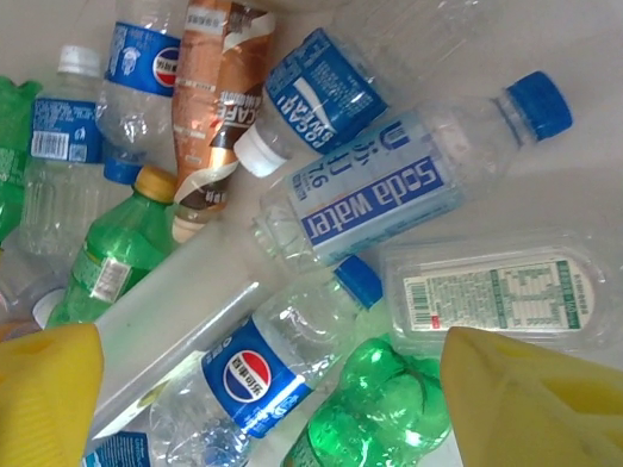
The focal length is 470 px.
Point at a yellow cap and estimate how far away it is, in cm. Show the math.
Pixel: (155, 184)
Edges: (151, 197), (162, 170)
Apparent span = sqrt((162 - 151)**2 + (197 - 170)**2) = 29 px
Physical span ~ 2.1 cm
Depth = focal length * physical span / apparent span = 470 * 2.1 / 29 = 34.0 cm
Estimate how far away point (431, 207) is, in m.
0.230
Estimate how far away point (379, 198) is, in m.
0.237
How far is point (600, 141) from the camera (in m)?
0.242
